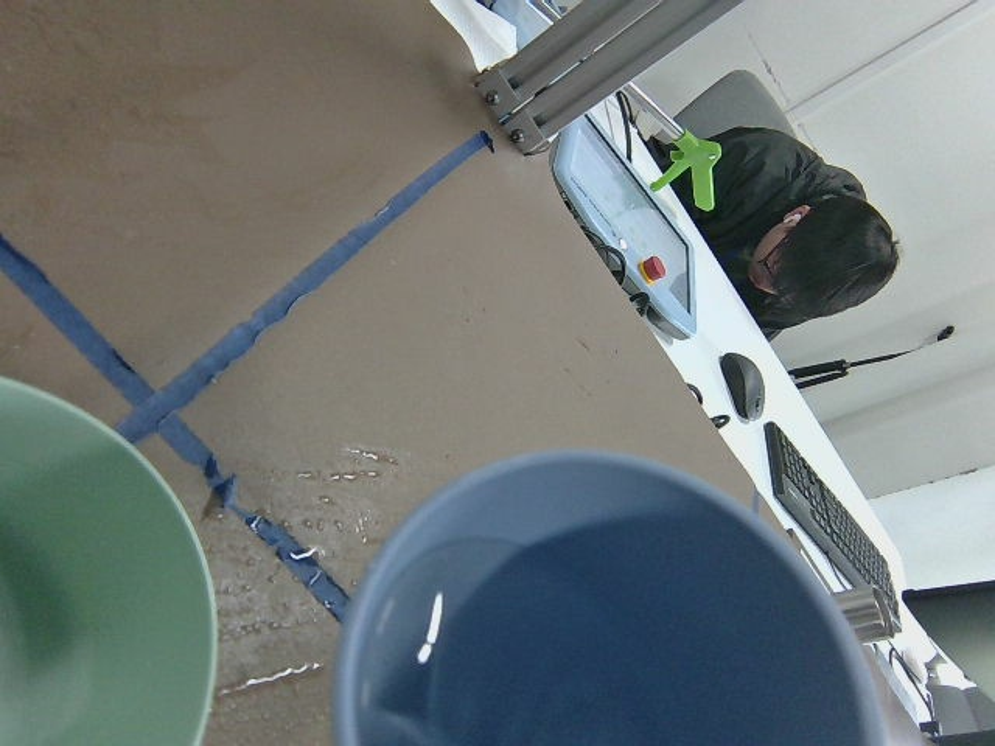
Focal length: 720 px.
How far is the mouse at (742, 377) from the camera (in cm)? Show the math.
Real size ≈ 9.6 cm
Opposite edges: (734, 354), (756, 417)
Size in the image = sqrt((756 - 734)^2 + (417 - 354)^2) = 67 px
Depth = focal length * real size / size in the image = 720 * 9.6 / 67 = 103.2 cm
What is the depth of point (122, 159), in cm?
27.1
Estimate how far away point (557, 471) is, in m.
0.191
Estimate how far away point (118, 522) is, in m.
0.189
